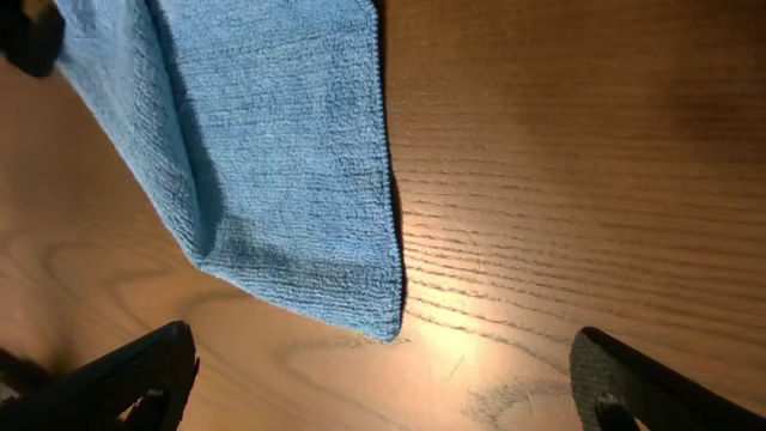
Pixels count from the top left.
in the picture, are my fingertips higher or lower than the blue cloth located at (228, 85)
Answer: Lower
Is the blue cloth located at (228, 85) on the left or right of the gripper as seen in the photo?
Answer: Left
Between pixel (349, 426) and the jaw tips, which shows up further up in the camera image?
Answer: The jaw tips
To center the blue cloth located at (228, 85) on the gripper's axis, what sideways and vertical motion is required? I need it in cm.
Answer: 9 cm to the left, 5 cm up
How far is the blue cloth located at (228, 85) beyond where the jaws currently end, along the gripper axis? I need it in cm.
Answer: Approx. 16 cm
